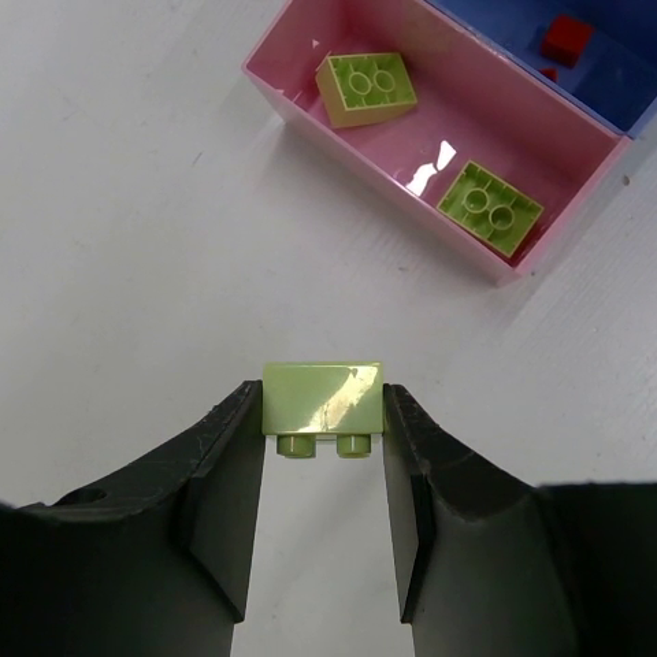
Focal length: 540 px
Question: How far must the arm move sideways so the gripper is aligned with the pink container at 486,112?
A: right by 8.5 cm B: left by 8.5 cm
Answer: A

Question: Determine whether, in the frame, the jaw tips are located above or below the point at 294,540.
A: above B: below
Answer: A

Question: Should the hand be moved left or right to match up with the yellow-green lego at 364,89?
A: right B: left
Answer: A

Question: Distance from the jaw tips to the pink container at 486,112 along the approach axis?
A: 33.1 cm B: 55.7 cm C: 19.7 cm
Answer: C

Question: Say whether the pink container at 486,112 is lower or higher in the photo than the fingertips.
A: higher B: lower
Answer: A

